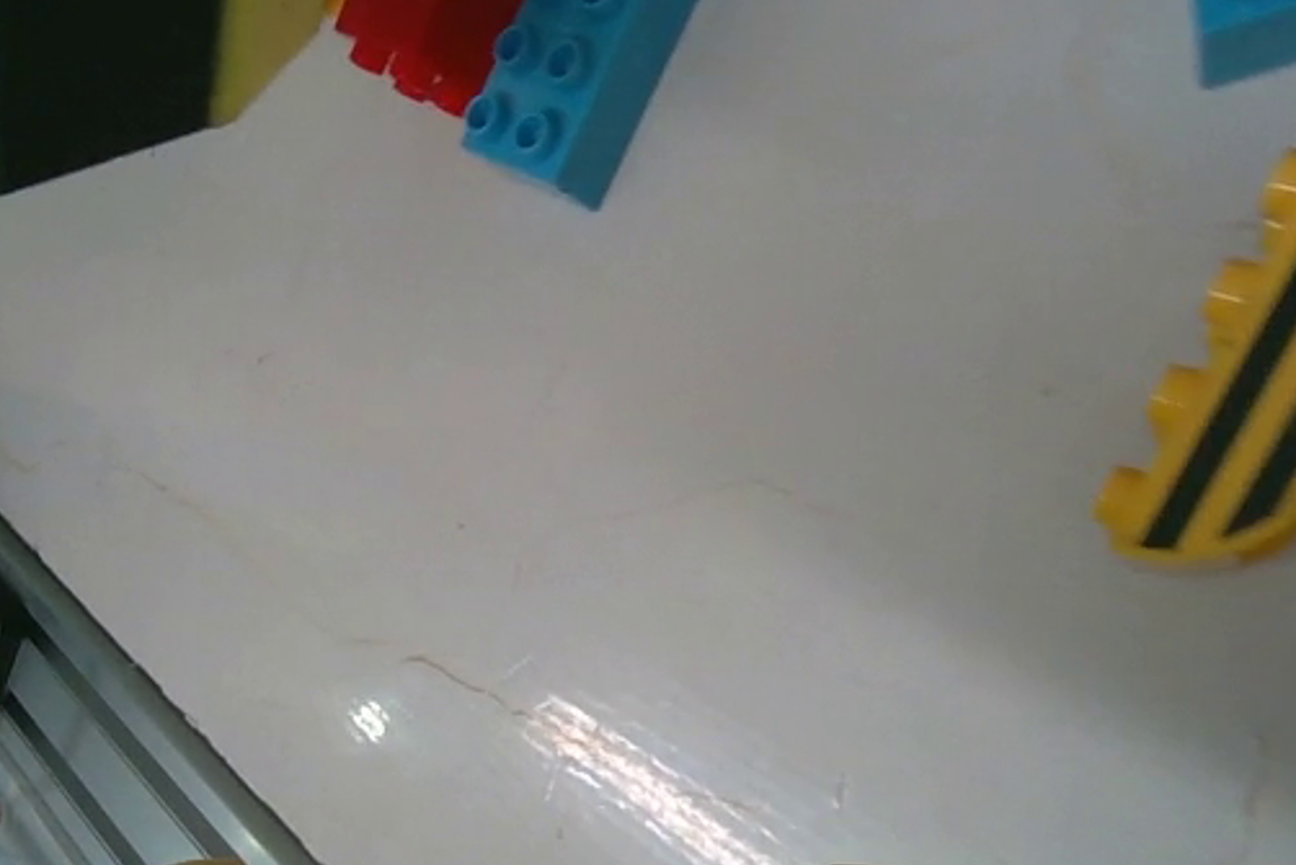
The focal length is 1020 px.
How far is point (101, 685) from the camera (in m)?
0.341
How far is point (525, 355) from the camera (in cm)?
24.5
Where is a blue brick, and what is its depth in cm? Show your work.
Position in the image: (582, 58)
Edge pixels: (523, 8), (661, 74)
Size in pixels = √((661 − 523)² + (74 − 8)²) = 153 px
Real size ≈ 3.5 cm
Distance = focal length × real size ÷ size in pixels = 1020 × 3.5 ÷ 153 = 23.3 cm
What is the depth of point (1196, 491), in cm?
13.7
